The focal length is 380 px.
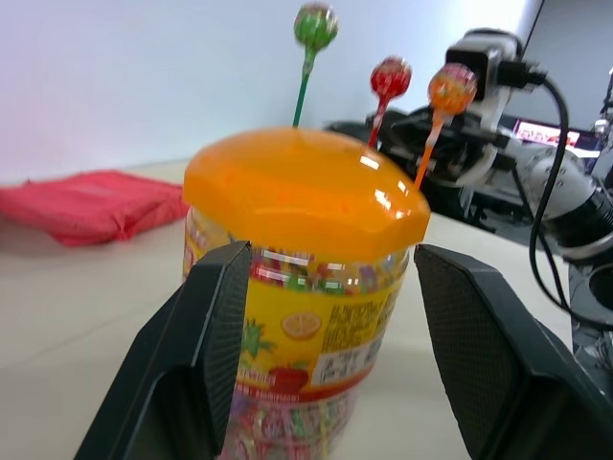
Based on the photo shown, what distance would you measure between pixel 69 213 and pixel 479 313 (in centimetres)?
48.9

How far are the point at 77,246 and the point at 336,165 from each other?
377 mm

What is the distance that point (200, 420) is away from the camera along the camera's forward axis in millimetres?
64

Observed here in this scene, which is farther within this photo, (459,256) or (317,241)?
(317,241)

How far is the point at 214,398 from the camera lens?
66mm

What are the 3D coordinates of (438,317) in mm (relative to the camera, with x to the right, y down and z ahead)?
(31, 20, 88)

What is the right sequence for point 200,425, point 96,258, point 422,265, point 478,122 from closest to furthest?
point 200,425
point 422,265
point 478,122
point 96,258

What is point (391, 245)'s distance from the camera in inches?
6.60

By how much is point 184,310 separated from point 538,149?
378mm

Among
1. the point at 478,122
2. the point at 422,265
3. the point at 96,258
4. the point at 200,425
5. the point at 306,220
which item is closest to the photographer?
the point at 200,425

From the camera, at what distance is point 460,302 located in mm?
76

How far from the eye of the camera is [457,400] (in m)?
0.07

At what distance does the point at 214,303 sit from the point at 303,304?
104 mm

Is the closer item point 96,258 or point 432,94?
point 432,94

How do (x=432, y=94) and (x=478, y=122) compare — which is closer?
(x=432, y=94)

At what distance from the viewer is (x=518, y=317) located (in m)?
0.06

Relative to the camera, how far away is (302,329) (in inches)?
6.81

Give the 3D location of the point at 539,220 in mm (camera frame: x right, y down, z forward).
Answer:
(212, -10, 340)

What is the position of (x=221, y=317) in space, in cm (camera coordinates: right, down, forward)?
(-1.6, 1.6, 7.0)

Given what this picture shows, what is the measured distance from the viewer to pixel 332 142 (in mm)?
210

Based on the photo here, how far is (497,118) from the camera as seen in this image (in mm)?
319

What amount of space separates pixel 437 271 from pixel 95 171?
2.270ft
